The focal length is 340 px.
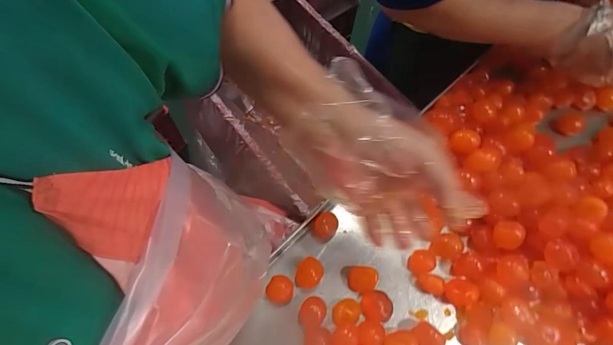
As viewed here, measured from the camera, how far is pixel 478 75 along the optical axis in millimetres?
507

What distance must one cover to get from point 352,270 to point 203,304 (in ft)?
0.65

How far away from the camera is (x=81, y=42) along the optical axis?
0.580ft

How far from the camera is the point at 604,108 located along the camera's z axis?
49.5 centimetres

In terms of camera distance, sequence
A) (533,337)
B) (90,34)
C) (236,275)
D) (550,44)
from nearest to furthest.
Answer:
1. (90,34)
2. (236,275)
3. (533,337)
4. (550,44)

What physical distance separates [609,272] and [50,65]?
0.52 m

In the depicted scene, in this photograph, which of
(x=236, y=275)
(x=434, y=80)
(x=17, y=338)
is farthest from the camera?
(x=434, y=80)

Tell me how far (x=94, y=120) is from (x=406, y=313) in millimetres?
351

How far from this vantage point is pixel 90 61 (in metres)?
0.18

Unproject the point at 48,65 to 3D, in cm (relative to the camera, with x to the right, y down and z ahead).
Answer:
(-12.5, -5.2, 16.5)

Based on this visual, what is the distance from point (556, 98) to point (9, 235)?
24.21 inches

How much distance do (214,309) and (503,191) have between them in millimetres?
343

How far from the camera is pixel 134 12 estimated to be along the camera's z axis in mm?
203

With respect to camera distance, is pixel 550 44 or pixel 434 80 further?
pixel 434 80

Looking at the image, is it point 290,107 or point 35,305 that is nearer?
point 35,305

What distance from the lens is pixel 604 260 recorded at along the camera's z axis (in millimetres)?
361

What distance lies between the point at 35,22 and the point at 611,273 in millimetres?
526

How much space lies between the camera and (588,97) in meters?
0.49

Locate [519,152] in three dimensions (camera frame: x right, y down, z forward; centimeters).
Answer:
(27.4, -2.5, 43.7)

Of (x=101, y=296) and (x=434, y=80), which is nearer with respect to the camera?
(x=101, y=296)

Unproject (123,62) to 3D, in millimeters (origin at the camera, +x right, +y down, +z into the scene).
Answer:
(-106, -64, 197)

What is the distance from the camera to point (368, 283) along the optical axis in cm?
38.1

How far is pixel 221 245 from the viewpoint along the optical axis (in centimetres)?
26.1
